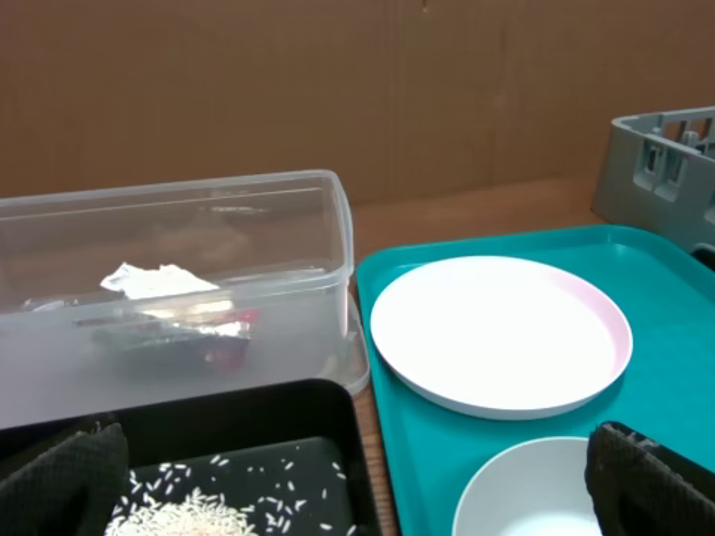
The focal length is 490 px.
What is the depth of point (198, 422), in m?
0.287
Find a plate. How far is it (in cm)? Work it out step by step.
Pixel: (501, 335)
Edge pixels: (373, 337), (630, 337)
Size in the image = 630 - 373 = 257 px
Real size: about 18.1 cm
Distance = focal length * real size / size in the image = 490 * 18.1 / 257 = 34.5 cm
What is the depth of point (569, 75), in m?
0.609
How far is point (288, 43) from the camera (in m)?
0.523
